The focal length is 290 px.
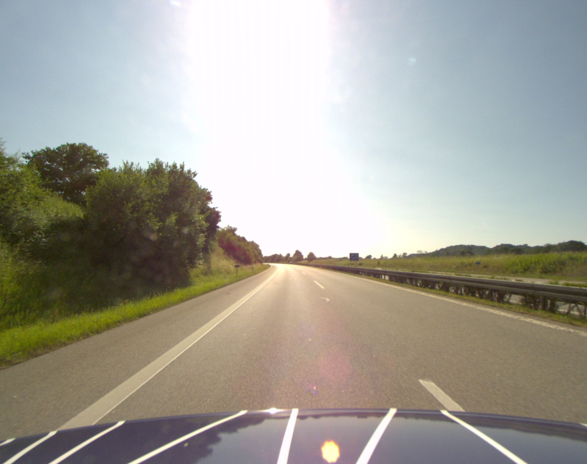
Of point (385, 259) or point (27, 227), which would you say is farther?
point (385, 259)

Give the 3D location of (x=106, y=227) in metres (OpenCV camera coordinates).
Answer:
(-10.31, -0.19, 16.15)

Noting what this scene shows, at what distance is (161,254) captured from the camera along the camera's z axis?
54.5ft

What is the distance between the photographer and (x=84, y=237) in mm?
14100

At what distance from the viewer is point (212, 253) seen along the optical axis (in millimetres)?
40490

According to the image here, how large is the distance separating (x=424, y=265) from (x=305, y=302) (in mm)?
44948

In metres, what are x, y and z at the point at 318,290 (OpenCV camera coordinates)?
(1.35, 3.19, 15.31)

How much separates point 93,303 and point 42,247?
10.6 ft

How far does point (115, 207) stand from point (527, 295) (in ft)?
62.1

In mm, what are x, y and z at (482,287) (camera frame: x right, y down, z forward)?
(6211, 1830, 9318)

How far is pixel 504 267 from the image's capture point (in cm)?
3177

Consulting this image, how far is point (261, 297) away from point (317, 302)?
3299mm

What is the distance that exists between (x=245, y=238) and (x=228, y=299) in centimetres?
5380

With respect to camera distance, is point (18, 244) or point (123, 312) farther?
point (18, 244)

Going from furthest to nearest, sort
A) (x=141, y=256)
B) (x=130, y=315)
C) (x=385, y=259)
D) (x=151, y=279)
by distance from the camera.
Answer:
(x=385, y=259) > (x=151, y=279) > (x=141, y=256) > (x=130, y=315)

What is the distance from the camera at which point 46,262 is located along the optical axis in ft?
40.7

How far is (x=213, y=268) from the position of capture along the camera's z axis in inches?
1295

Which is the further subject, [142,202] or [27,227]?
[142,202]

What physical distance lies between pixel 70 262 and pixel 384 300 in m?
13.9

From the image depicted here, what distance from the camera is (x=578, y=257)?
987 inches

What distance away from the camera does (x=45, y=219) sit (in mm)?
14797

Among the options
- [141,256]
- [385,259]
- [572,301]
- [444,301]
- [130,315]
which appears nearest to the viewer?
[572,301]

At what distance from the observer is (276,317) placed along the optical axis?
8420mm
